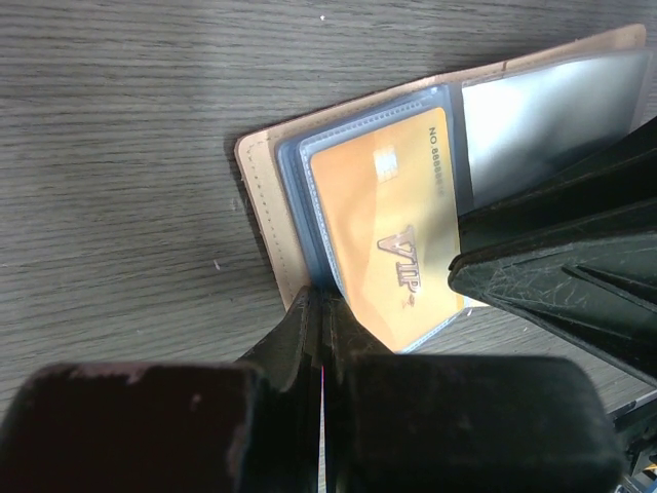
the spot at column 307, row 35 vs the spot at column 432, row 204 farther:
The spot at column 432, row 204.
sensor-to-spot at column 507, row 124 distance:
15.3 cm.
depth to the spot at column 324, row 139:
12.6 cm.
